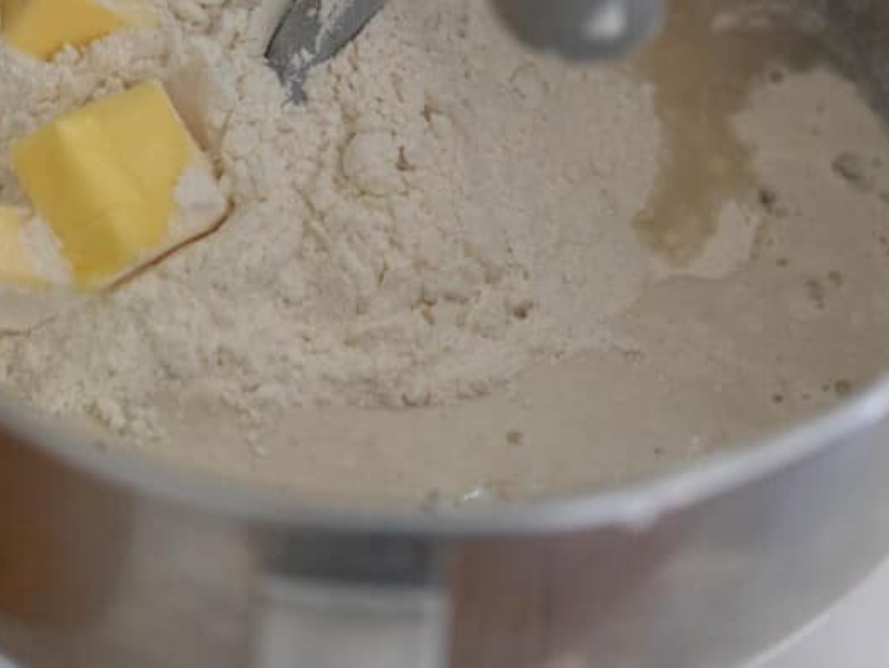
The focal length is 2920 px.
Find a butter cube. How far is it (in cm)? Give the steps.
Location: (119, 183)
Edges: (14, 164), (223, 202)
Size in the image = √((223 − 14)² + (202 − 164)²) = 212 px
Physical size ≈ 3.5 cm
Distance from the camera = focal length × physical size ÷ size in the image = 2920 × 3.5 ÷ 212 = 48.2 cm
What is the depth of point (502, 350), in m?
0.493
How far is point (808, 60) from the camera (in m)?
0.559
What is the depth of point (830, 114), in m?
0.548
